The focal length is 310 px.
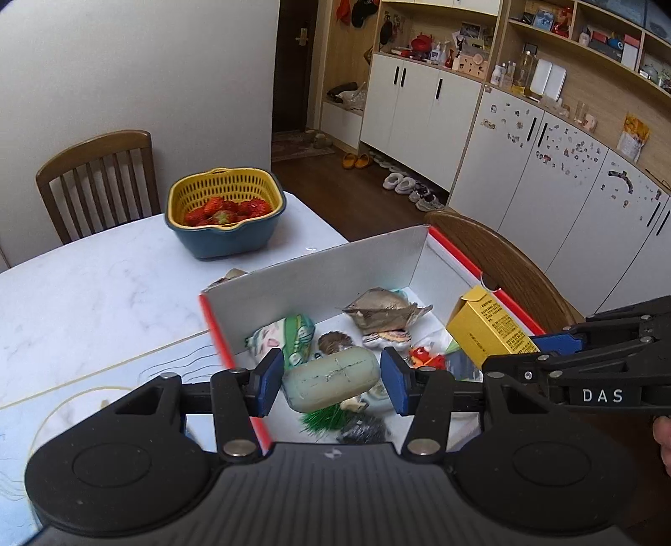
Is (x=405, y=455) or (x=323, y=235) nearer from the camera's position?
(x=405, y=455)

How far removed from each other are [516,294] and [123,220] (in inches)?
50.30

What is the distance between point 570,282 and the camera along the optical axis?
1.415 metres

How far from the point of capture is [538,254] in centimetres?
155.9

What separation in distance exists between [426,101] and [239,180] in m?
1.851

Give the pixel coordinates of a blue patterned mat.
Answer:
(63,403)

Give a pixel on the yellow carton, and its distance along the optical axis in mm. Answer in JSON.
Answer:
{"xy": [488, 331], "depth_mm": 179}

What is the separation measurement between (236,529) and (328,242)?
0.478 meters

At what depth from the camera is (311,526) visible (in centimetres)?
3.8

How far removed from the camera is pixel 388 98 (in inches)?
81.25

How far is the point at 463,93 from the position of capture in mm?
1567

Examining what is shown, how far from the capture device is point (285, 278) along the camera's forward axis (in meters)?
0.308

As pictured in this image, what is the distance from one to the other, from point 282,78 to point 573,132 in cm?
247.7

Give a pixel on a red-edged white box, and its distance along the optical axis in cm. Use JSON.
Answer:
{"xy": [314, 277], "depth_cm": 33.0}

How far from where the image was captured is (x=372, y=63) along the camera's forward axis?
202.9 centimetres

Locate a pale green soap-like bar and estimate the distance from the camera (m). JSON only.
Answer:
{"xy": [331, 378], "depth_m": 0.145}

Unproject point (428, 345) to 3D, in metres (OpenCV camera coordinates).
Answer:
(0.112, 0.076, 0.347)

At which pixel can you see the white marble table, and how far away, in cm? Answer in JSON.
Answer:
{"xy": [84, 285], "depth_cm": 37.2}

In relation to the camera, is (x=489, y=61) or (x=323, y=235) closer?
(x=323, y=235)

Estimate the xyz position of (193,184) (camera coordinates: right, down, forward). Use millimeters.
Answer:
(-235, -161, 478)

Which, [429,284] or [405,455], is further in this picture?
[429,284]

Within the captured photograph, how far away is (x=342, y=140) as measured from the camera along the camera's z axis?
271.8 centimetres
